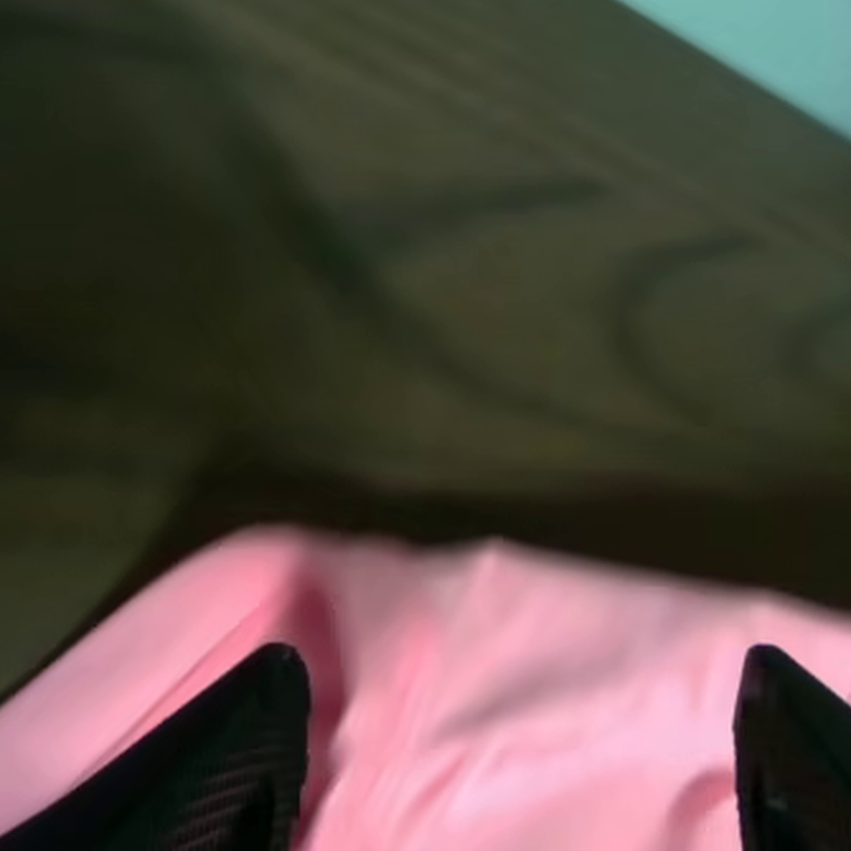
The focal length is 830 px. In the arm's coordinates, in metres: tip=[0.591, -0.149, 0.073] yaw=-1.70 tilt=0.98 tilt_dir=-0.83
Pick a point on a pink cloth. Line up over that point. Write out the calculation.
Pink cloth: pixel (529, 671)
Where the gripper would land: (220, 652)
Error right in the picture ~ 0.070 m
Error up in the picture ~ -0.007 m
Picture right, in the arm's axes = (cos(yaw), sin(yaw)) = (cos(-1.70), sin(-1.70)) = (-0.129, -0.992)
Picture up, in the arm's axes = (-sin(yaw), cos(yaw)) = (0.992, -0.129)
Move = error right * picture right + error up * picture up = 0.070 * (-0.129, -0.992) + (-0.007) * (0.992, -0.129) = (-0.016, -0.069) m
Goal = tip + move = (0.591, -0.149) + (-0.016, -0.069) = (0.575, -0.218) m
Distance to move = sqrt((-0.016)**2 + (-0.069)**2) = 0.071 m
Lined up before moving (within 0.02 m)? 0.071 >= 0.02, so no
